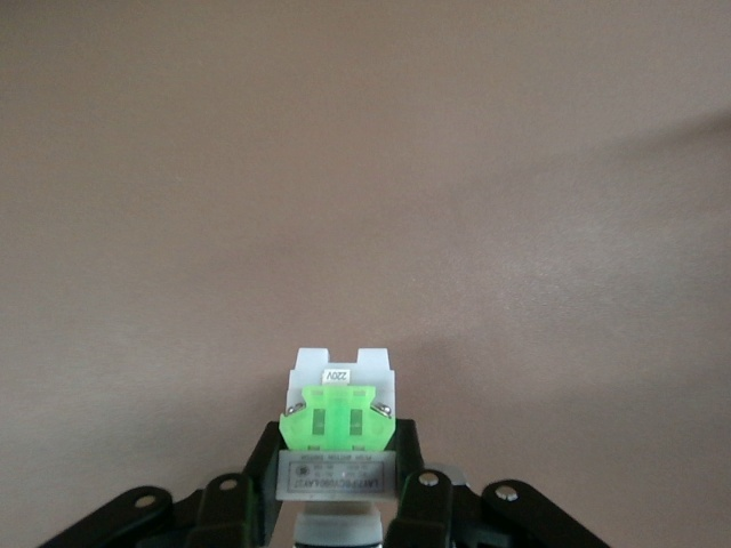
the button located at [338, 428] vs the point at [403, 72] nearer	the button located at [338, 428]
Euclidean the point at [618, 95]–the button located at [338, 428]	22 cm
